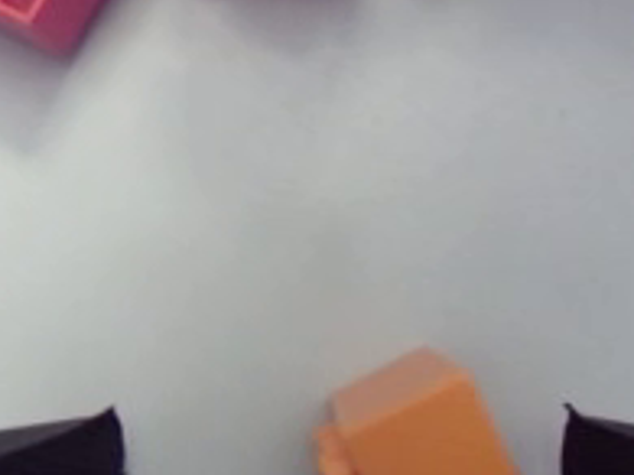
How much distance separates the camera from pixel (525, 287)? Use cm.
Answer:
12.5 cm
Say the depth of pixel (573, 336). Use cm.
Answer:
12.5 cm
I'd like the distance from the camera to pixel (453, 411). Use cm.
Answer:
8.6 cm
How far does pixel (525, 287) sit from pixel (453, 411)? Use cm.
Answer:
4.5 cm
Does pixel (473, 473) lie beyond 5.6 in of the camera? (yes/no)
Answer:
no
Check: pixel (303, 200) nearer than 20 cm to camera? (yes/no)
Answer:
yes
